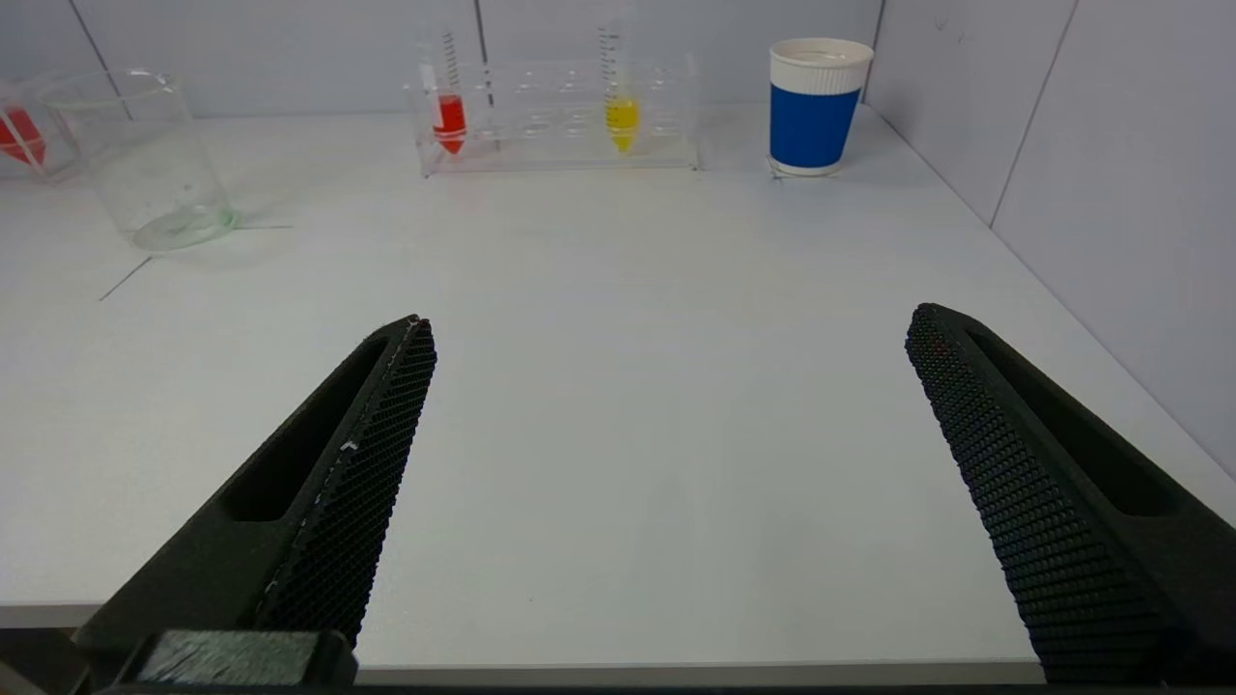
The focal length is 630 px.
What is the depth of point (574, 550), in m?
0.24
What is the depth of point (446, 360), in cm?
33.5
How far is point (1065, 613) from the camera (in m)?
0.08
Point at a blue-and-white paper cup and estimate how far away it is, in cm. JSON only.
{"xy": [817, 64], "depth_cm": 44.5}
